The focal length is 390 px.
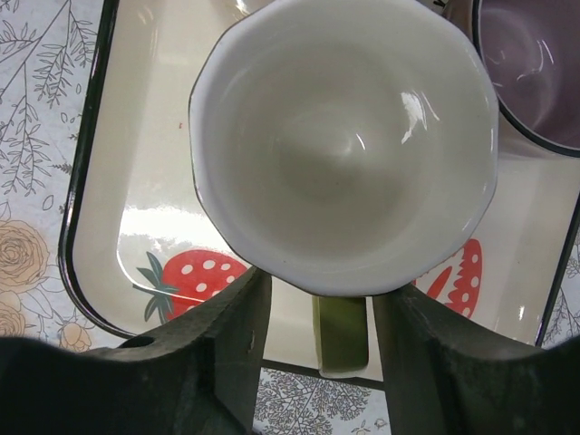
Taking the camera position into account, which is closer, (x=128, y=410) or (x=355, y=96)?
(x=128, y=410)

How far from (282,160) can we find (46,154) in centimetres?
16.2

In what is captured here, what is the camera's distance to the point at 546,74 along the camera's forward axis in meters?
0.203

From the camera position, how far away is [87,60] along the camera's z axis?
0.213m

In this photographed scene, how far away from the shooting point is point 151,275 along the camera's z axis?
0.724 ft

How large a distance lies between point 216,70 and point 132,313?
16.2 centimetres

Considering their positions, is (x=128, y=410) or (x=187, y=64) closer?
(x=128, y=410)

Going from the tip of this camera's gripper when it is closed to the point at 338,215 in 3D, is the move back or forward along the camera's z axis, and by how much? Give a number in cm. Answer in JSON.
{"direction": "back", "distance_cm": 3.3}

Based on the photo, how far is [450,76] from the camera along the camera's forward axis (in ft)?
0.329

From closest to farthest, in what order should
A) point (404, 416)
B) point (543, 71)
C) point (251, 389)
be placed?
point (404, 416), point (251, 389), point (543, 71)

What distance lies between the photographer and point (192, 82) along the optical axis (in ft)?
0.688

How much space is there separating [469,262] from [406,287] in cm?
13.1

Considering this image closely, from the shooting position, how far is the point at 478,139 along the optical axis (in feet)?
0.328

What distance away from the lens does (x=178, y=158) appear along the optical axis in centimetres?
21.4

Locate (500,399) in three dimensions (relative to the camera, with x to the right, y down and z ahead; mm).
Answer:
(26, 23, 46)

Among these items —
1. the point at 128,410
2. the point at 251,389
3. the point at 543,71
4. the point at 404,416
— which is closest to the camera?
the point at 128,410

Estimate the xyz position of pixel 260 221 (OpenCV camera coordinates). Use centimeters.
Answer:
(-0.8, 0.1, 10.7)

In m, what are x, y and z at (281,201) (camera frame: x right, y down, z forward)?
(-0.002, -0.005, 0.114)

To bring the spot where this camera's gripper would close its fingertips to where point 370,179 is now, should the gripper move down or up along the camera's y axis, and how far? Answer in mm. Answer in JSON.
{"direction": "up", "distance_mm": 31}

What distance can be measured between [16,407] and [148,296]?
196 millimetres

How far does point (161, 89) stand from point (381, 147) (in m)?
0.141

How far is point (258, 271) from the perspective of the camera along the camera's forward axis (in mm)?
132

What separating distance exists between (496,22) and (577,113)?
7.0 centimetres

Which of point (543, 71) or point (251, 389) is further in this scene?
point (543, 71)

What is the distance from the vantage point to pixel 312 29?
0.329 feet

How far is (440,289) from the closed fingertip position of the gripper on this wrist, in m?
0.108

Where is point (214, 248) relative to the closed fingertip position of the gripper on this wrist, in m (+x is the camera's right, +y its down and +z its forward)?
(-0.053, -0.003, 0.071)
